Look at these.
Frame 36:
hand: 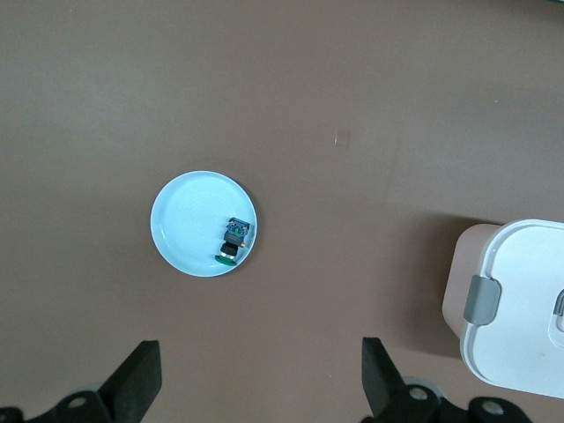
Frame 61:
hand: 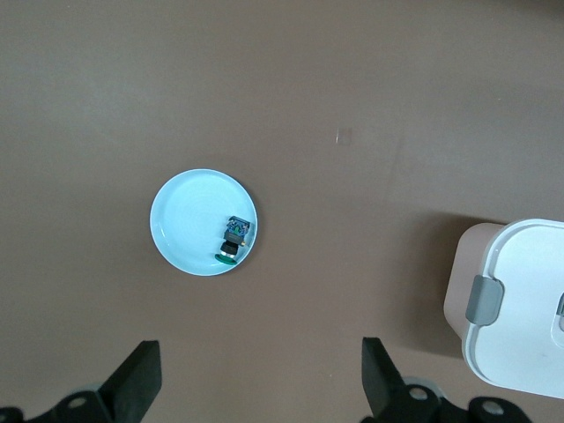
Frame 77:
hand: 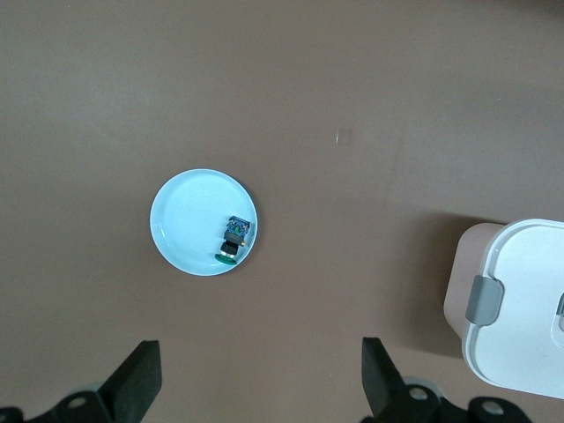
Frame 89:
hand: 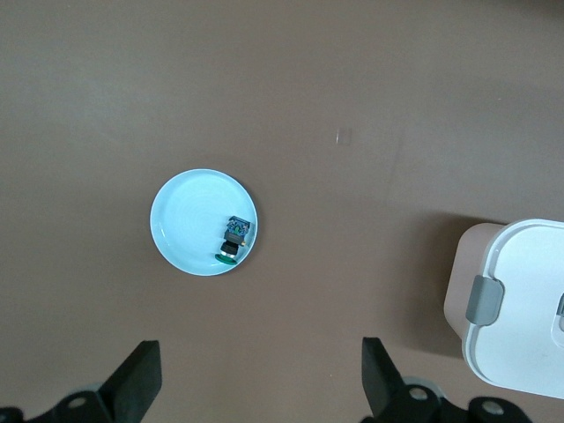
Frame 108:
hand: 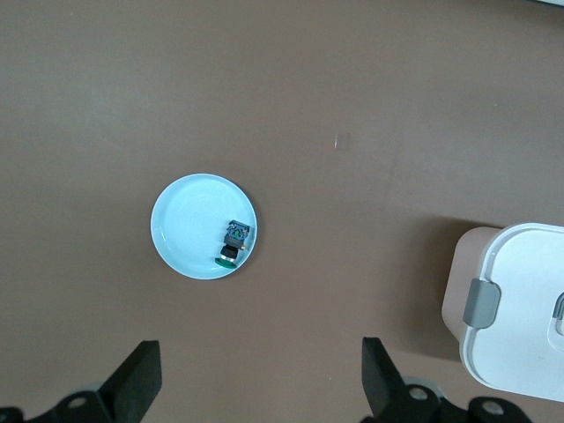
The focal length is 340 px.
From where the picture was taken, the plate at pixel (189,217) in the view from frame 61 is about 59.8 cm away.
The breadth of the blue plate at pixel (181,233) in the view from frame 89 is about 18.8 cm.
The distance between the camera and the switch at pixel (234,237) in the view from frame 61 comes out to 57.3 cm.
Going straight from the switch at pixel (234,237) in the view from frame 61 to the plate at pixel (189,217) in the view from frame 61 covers 9.2 cm.
